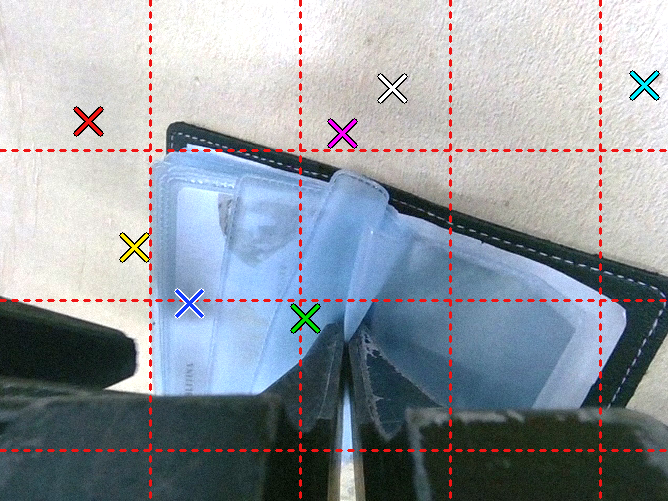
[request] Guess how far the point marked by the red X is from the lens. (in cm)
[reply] 18.0 centimeters
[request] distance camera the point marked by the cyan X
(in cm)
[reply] 9.7 centimeters
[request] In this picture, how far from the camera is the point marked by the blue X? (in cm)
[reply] 15.5 centimeters
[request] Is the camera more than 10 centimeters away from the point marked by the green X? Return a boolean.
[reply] True
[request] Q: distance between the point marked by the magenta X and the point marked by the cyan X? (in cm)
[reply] 7.5 centimeters
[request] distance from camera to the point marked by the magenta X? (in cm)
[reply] 13.3 centimeters
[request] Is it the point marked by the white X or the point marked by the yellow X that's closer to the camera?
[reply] The point marked by the white X
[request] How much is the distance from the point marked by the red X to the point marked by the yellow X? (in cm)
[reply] 5.2 centimeters
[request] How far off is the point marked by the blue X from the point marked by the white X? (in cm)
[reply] 9.5 centimeters
